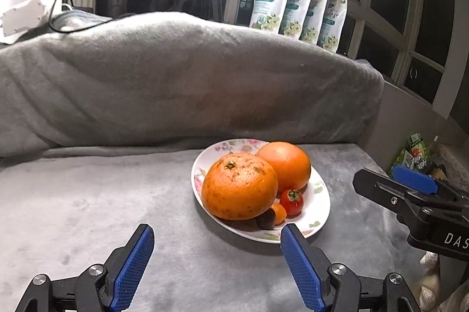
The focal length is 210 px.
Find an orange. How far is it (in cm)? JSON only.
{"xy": [239, 186], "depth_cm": 17.8}
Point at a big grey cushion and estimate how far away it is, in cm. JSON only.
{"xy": [218, 311], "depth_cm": 15.7}
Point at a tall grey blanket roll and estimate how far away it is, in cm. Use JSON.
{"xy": [161, 78], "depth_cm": 24.7}
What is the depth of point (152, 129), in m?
0.295
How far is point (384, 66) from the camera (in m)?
1.207
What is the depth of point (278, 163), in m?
0.250
